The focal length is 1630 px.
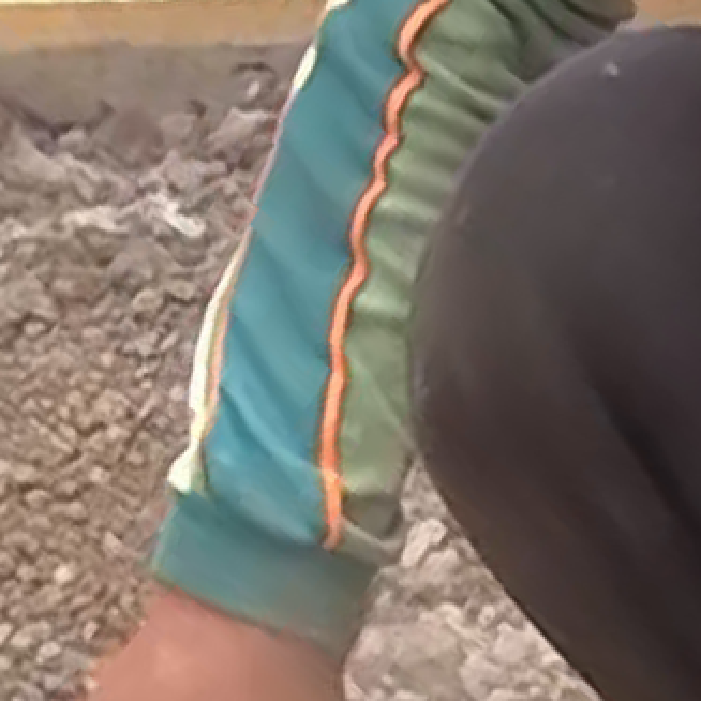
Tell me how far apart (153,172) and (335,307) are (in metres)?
0.89

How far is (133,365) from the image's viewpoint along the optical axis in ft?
3.27

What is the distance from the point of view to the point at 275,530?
479 millimetres

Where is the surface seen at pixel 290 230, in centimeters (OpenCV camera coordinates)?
(-1.9, -3.8, 50.7)

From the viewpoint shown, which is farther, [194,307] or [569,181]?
[194,307]

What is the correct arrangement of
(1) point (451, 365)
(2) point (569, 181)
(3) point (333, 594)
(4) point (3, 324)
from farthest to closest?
(4) point (3, 324)
(3) point (333, 594)
(1) point (451, 365)
(2) point (569, 181)

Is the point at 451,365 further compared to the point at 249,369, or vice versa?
the point at 249,369

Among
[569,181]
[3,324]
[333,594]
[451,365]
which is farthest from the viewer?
[3,324]

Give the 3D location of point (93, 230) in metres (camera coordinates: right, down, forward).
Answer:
(-0.182, -0.085, 1.140)

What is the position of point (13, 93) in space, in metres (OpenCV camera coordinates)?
(-0.302, -0.230, 1.431)

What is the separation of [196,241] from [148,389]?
189 millimetres

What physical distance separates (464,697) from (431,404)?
477 millimetres

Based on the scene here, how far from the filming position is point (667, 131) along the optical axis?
322mm

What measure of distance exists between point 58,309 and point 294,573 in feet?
1.94

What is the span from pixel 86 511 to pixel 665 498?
0.64 metres

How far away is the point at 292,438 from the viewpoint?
19.07 inches

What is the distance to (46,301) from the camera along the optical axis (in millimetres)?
1039

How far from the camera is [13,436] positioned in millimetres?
963

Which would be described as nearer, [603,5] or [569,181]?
[569,181]

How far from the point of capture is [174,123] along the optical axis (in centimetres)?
144.0

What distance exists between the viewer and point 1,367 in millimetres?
997

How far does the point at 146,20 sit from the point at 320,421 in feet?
1.94

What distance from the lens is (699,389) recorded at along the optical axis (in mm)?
307
